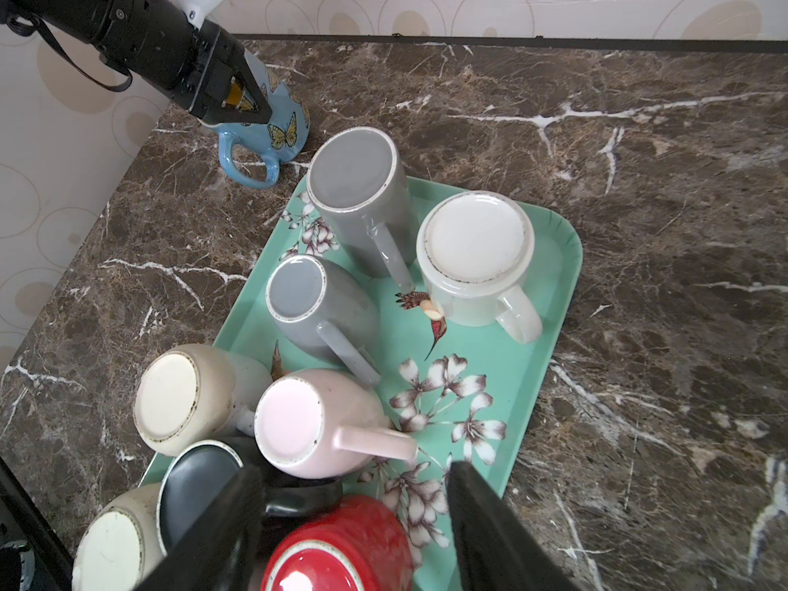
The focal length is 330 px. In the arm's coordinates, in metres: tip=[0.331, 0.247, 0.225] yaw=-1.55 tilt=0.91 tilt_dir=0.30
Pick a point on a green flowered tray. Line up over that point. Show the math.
Green flowered tray: pixel (442, 362)
Going straight down, the gripper lands at: (435, 456)
Gap right in the picture ≈ 0.012 m
Gap up in the picture ≈ 0.073 m
Picture right, in the arm's axes = (cos(yaw), sin(yaw)) = (cos(-1.55), sin(-1.55)) = (0.021, -1.000)
Picture up, in the arm's axes = (-sin(yaw), cos(yaw)) = (1.000, 0.021)
Move = gap right · picture right + gap up · picture up = 0.012 · (0.021, -1.000) + 0.073 · (1.000, 0.021) = (0.073, -0.010) m
Target = tip + move = (0.331, 0.247) + (0.073, -0.010) = (0.404, 0.237) m
Length of the move = √(0.073² + (-0.010)²) = 0.074 m
Lined up already (within 0.02 m)? 0.074 ≥ 0.02, so no
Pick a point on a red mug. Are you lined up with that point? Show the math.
Red mug: pixel (350, 550)
Going straight down, the gripper lands at: (435, 456)
Gap right in the picture ≈ -0.046 m
Gap up in the picture ≈ -0.047 m
Picture right, in the arm's axes = (cos(yaw), sin(yaw)) = (cos(-1.55), sin(-1.55)) = (0.021, -1.000)
Picture up, in the arm's axes = (-sin(yaw), cos(yaw)) = (1.000, 0.021)
Move = gap right · picture right + gap up · picture up = -0.046 · (0.021, -1.000) + (-0.047) · (1.000, 0.021) = (-0.048, 0.045) m
Target = tip + move = (0.331, 0.247) + (-0.048, 0.045) = (0.283, 0.292) m
Length of the move = √((-0.048)² + 0.045²) = 0.066 m
Lined up (within 0.02 m)? 0.066 ≥ 0.02, so no
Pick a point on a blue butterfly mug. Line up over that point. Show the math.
Blue butterfly mug: pixel (278, 140)
Going straight down, the gripper lands at: (435, 456)
Gap right in the picture ≈ -0.153 m
Gap up in the picture ≈ 0.320 m
Picture right, in the arm's axes = (cos(yaw), sin(yaw)) = (cos(-1.55), sin(-1.55)) = (0.021, -1.000)
Picture up, in the arm's axes = (-sin(yaw), cos(yaw)) = (1.000, 0.021)
Move = gap right · picture right + gap up · picture up = -0.153 · (0.021, -1.000) + 0.320 · (1.000, 0.021) = (0.317, 0.160) m
Target = tip + move = (0.331, 0.247) + (0.317, 0.160) = (0.648, 0.407) m
Length of the move = √(0.317² + 0.160²) = 0.355 m
Lined up already (within 0.02 m)? 0.355 ≥ 0.02, so no
